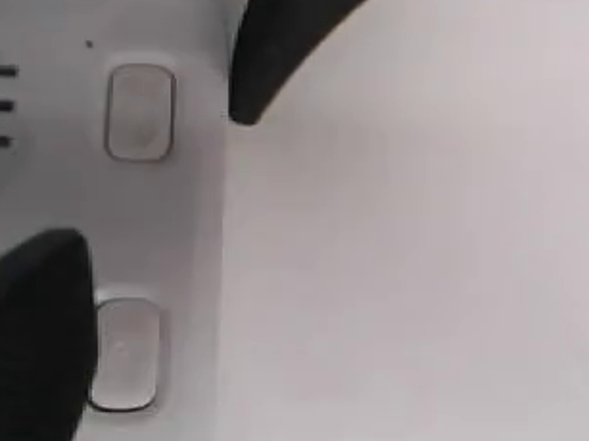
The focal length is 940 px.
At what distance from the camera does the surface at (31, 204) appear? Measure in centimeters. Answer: 17.2 cm
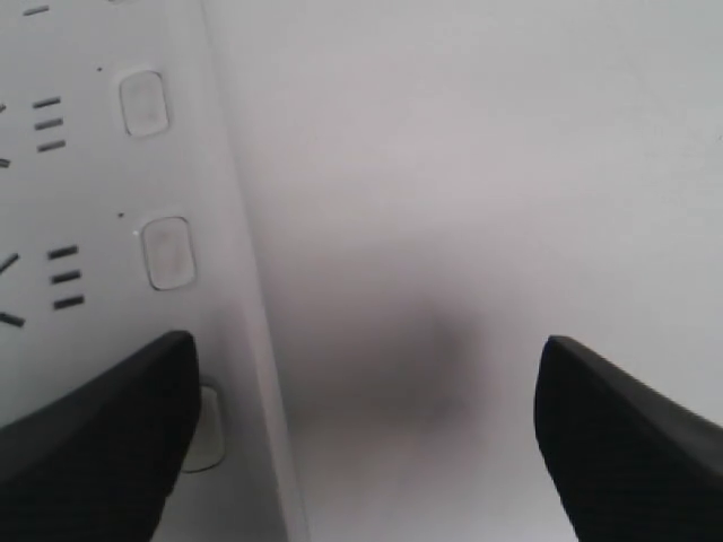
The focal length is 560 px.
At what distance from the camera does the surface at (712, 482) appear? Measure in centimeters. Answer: 6.5 cm
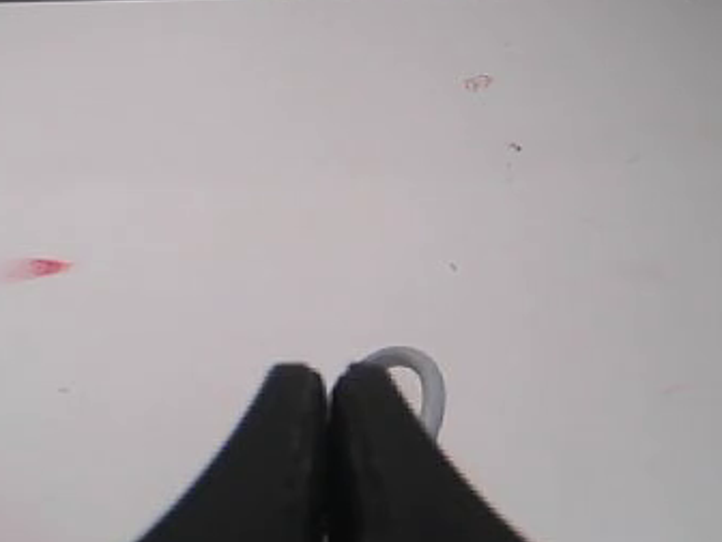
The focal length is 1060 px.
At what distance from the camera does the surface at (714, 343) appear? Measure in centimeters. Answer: 41.7 cm
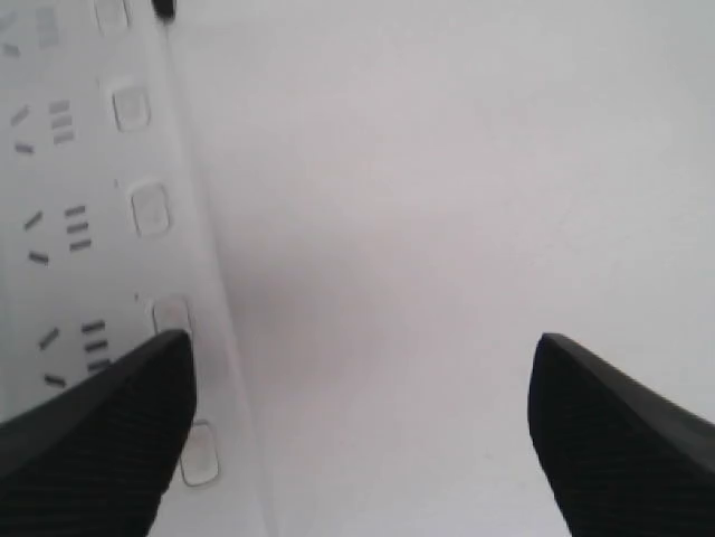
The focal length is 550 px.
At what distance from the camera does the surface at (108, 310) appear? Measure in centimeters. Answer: 19.7 cm
